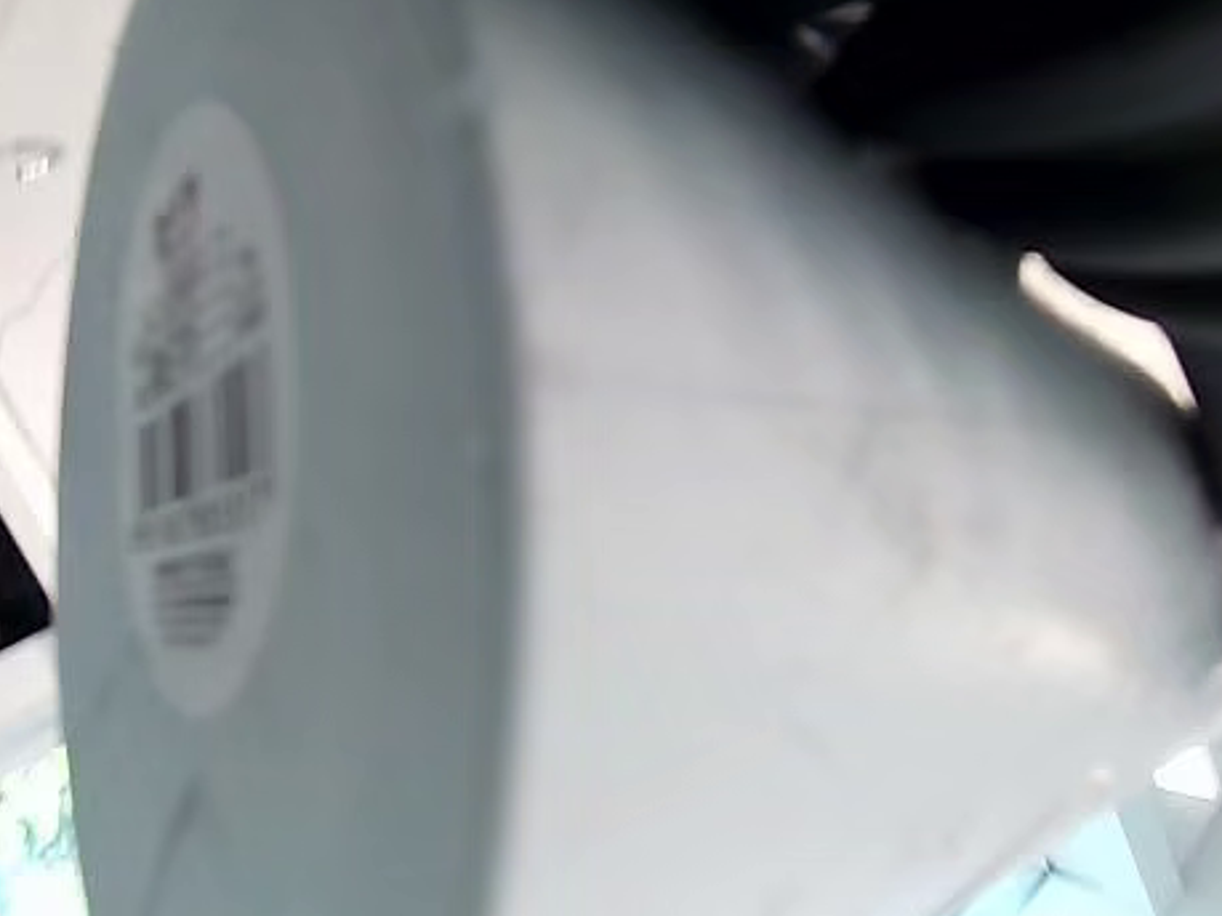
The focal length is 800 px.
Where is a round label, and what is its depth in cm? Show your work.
Pixel: (206, 315)
Opposite edges: (199, 715), (212, 105)
Size in pixels = √((212 - 199)² + (715 - 105)²) = 610 px
Real size ≈ 4.9 cm
Distance = focal length · real size / size in pixels = 800 · 4.9 / 610 = 6.4 cm
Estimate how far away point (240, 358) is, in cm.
6.2
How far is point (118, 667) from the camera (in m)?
0.076
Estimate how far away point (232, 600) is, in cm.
6.2
